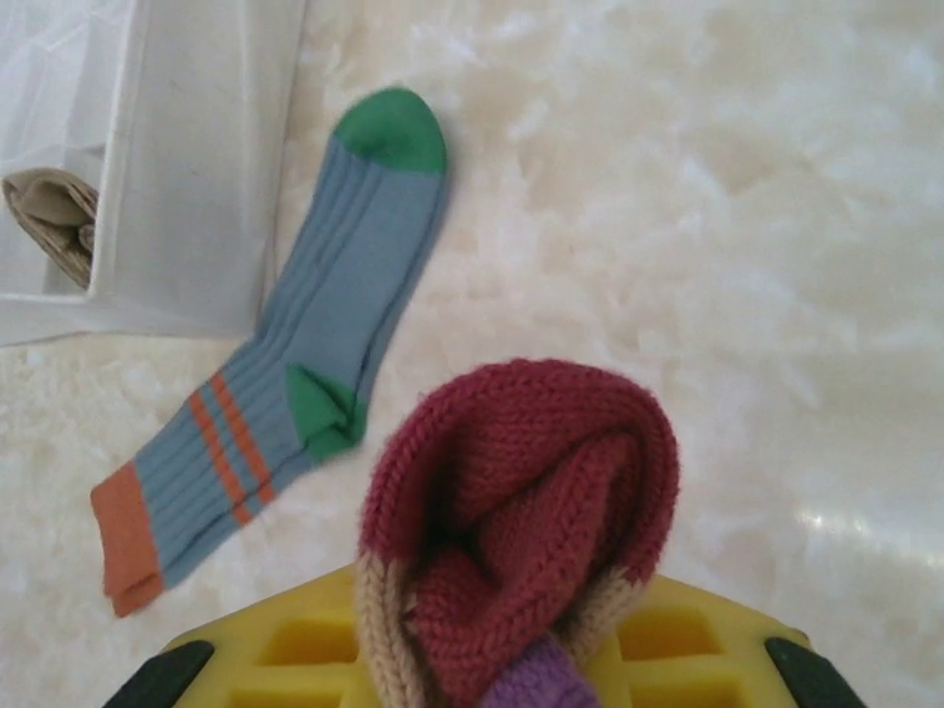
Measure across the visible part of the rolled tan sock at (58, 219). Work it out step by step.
Physical span ≈ 3.8 cm
Endpoints: (35, 242), (92, 188)
Span in pixels = sqrt((92 - 35)^2 + (242 - 188)^2) = 79 px
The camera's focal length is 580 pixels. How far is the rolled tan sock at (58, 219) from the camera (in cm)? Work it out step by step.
Distance from the camera = focal length * physical span / span in pixels = 580 * 3.8 / 79 = 27.9 cm
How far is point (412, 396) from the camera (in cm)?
29.0
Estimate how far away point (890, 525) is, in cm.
20.0
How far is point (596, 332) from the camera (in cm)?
25.6
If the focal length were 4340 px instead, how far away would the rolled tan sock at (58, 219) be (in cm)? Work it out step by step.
Distance from the camera = focal length * physical span / span in pixels = 4340 * 3.8 / 79 = 208.8 cm
